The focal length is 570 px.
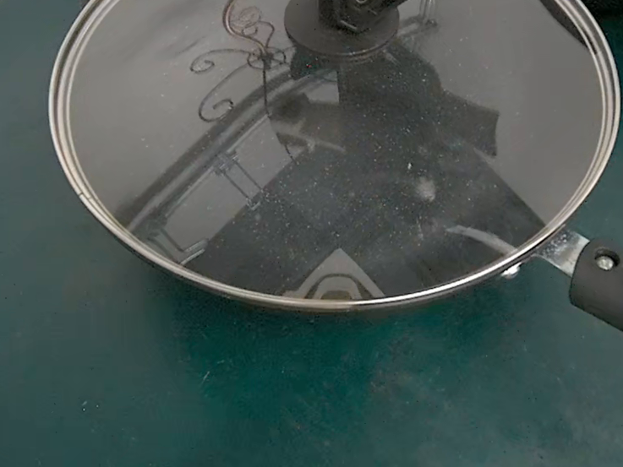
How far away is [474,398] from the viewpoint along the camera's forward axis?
11.59 inches

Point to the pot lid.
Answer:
(332,173)

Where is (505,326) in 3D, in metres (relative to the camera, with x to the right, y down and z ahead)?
(0.112, 0.049, 0.314)

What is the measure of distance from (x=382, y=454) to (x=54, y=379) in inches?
6.90

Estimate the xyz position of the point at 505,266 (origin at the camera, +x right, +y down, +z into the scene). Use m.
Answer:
(0.087, 0.014, 0.244)

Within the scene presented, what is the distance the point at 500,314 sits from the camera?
0.318 metres

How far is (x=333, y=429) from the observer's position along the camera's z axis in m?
0.293

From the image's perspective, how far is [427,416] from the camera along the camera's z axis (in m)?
0.292

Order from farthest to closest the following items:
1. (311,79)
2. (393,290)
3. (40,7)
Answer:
(40,7) > (311,79) > (393,290)

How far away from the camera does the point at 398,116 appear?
0.981 ft

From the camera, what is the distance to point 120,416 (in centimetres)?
30.7

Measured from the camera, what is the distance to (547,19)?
30.8 centimetres

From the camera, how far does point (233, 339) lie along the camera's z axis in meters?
0.325

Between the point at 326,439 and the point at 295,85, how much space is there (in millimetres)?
173

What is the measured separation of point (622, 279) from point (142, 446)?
237 millimetres

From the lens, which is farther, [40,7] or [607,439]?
[40,7]

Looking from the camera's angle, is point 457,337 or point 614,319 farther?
point 457,337

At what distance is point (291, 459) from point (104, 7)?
24.6cm
